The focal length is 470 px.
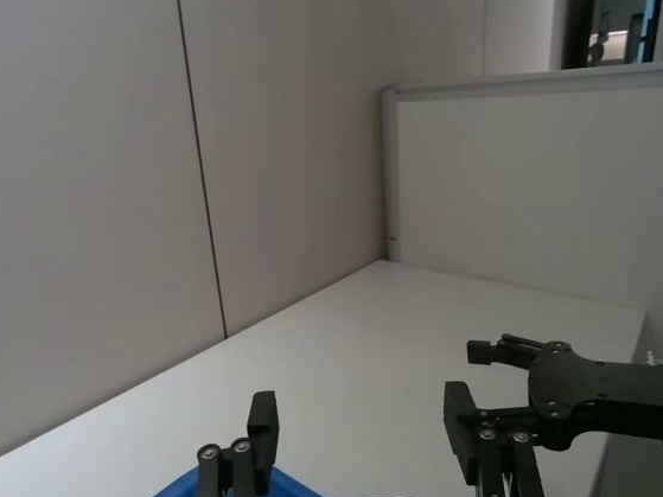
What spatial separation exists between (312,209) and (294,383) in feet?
1.12

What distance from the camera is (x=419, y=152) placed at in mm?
911

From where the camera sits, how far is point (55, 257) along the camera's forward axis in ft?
1.66

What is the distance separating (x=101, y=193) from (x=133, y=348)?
0.659 ft

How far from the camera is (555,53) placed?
4.625 ft

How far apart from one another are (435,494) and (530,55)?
1.58 metres

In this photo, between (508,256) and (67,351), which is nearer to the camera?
(67,351)

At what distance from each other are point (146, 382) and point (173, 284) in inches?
5.21

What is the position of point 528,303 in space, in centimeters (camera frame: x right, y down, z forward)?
(33.3, 9.2, 78.7)

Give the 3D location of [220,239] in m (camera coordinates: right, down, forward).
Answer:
(-0.163, -0.014, 0.686)

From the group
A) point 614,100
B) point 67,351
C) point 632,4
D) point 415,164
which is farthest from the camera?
point 632,4

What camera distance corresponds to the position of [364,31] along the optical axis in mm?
872

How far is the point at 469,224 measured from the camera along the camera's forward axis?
2.899ft

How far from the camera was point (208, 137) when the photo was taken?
2.110ft

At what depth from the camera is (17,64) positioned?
455mm

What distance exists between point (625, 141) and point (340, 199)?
47.6 centimetres

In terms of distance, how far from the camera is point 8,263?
473mm

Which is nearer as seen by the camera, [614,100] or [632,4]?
[614,100]

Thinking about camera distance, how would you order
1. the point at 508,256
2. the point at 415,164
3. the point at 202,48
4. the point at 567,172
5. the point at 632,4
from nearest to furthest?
the point at 202,48 < the point at 567,172 < the point at 508,256 < the point at 415,164 < the point at 632,4

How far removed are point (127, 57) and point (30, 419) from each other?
42.0cm

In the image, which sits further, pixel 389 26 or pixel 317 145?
pixel 389 26

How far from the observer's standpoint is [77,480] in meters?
0.45

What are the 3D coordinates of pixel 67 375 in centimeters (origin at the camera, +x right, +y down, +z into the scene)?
(-30.5, 14.6, 53.7)
